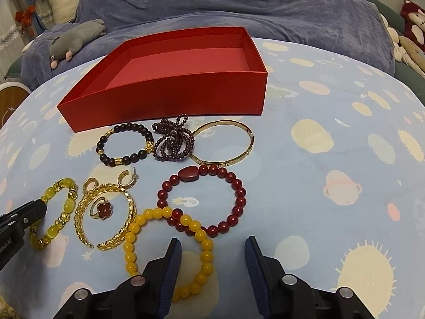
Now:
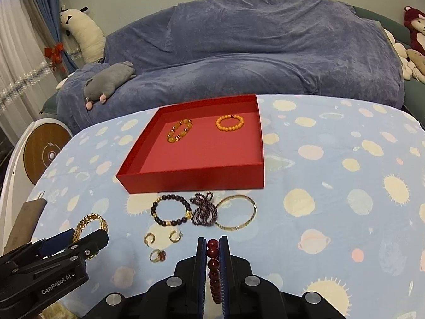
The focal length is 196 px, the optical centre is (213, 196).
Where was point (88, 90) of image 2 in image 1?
[54, 48]
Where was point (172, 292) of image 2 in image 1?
on the gripper
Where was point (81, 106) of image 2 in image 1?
[46, 66]
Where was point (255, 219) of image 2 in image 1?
[253, 151]
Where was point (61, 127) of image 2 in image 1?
[23, 90]
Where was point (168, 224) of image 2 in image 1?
[118, 162]
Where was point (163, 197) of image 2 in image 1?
[115, 129]
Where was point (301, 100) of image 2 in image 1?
[293, 46]
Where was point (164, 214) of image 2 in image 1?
[114, 150]
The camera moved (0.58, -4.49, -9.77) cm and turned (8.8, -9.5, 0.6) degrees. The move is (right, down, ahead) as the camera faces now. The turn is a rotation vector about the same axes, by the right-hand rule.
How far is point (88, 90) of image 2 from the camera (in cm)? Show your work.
In image 1: (54, 48)
Lens distortion: too large to triangulate
Depth ≈ 95.1 cm
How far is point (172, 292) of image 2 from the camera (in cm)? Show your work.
In image 1: it moves with the camera, so can't triangulate
Depth ≈ 6.8 cm
